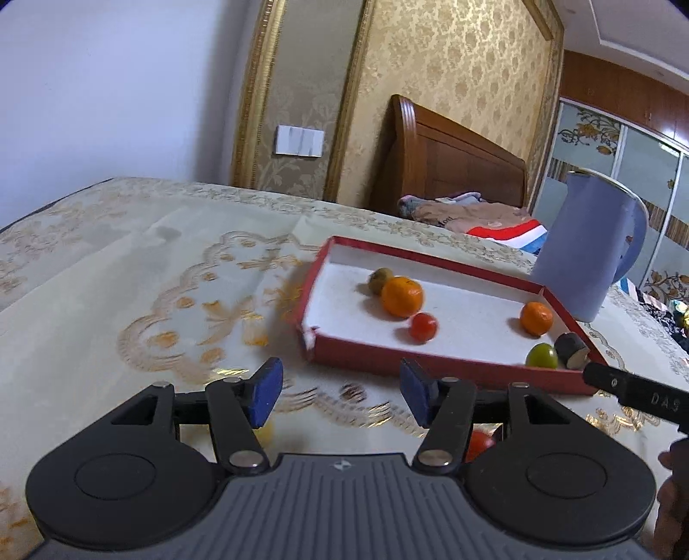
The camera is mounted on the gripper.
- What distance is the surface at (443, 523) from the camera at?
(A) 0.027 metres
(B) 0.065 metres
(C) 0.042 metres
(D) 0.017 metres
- C
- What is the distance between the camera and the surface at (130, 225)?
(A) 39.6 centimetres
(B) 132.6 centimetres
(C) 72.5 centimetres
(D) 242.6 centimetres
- A
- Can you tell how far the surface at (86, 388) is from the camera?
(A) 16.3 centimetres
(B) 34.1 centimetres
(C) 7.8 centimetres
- A
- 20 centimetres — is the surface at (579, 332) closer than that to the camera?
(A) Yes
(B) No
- B
